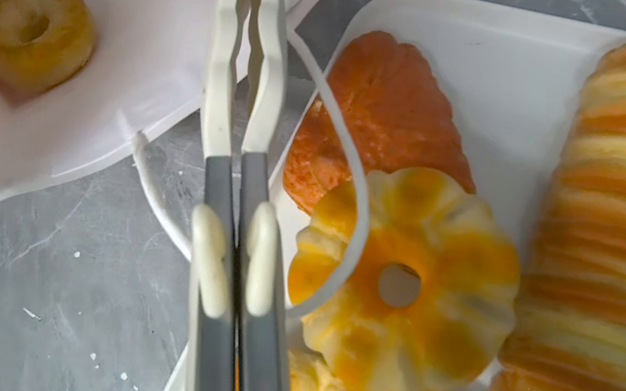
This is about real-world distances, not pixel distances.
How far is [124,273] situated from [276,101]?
0.22 metres

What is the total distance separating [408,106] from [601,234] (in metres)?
0.10

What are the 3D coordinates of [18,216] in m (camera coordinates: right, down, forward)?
(-0.231, 0.014, 0.318)

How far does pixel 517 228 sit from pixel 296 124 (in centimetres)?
13.8

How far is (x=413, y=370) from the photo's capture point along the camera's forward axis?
0.16 metres

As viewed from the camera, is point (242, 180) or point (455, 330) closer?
point (242, 180)

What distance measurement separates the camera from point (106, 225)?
11.88 inches

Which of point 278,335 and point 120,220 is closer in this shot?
point 278,335

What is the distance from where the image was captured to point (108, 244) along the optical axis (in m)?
0.30

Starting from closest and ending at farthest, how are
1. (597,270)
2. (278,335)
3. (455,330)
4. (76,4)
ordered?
1. (278,335)
2. (455,330)
3. (597,270)
4. (76,4)

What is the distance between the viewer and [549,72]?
28.1 cm

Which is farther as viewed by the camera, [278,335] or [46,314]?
[46,314]

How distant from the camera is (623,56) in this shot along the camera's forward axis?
25.4cm

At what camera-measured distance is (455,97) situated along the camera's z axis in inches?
11.23

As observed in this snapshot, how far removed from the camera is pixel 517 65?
0.28 meters

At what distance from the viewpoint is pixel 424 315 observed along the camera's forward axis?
0.553ft

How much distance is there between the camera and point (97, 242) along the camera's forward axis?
0.981ft

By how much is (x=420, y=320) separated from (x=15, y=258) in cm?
29.8

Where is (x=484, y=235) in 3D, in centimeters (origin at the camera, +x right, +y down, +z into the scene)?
(5.8, 1.4, 17.0)

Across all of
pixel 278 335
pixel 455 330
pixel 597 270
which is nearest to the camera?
pixel 278 335

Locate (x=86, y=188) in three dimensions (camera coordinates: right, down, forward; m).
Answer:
(-0.171, -0.006, 0.316)

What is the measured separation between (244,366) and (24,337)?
0.28 m

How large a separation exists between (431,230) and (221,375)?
111 millimetres
